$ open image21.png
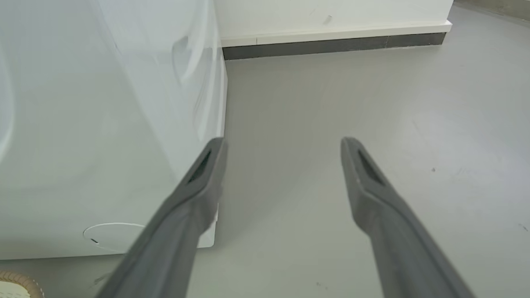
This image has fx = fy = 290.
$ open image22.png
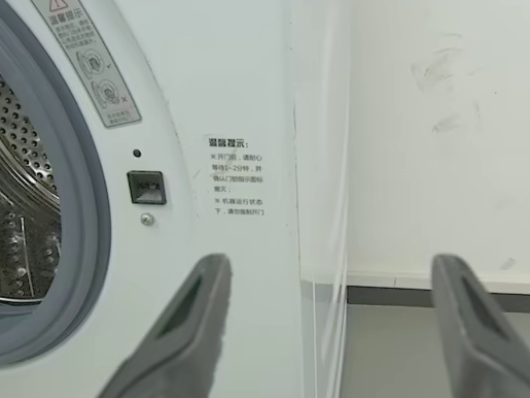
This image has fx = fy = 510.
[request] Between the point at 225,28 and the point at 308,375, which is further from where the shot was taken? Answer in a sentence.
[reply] The point at 308,375 is the farther one.
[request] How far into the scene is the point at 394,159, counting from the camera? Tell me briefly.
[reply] Depth: 90.2 cm.
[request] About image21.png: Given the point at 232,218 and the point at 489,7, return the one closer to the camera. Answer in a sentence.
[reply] The point at 232,218 is closer.
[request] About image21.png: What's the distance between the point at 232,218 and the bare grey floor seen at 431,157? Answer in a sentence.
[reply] That's roughly 42.8 cm.
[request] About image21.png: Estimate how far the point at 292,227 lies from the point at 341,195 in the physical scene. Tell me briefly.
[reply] Estimated: 11.3 cm.
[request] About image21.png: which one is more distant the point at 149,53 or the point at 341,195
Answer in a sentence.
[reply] The point at 341,195 sits farther back.
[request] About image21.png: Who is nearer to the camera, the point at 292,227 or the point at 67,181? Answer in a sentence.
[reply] The point at 67,181 is in front.
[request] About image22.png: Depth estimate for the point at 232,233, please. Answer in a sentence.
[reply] I'd say 31.4 cm.
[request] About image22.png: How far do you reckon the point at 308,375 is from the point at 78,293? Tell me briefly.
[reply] approx 17.8 cm
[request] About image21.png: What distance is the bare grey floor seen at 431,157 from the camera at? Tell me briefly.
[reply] Approximately 58.9 cm.
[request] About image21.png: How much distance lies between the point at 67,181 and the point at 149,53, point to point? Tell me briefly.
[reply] Around 17.1 cm.
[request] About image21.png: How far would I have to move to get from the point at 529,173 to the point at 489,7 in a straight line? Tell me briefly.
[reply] Estimated: 83.3 cm.
